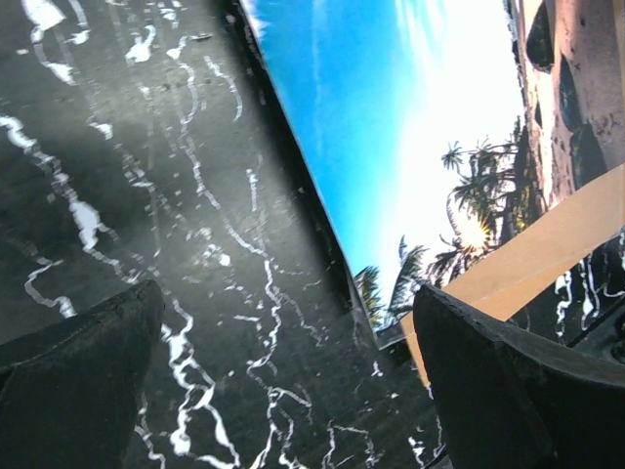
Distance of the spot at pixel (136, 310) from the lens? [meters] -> 0.122 m
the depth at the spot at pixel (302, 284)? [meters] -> 0.298 m
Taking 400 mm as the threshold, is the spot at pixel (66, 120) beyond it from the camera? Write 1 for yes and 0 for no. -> 0
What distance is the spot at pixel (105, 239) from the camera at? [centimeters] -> 23.5 cm
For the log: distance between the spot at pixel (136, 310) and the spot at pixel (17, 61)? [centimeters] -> 16.4 cm
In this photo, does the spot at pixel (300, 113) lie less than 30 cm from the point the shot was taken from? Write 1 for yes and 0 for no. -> 1
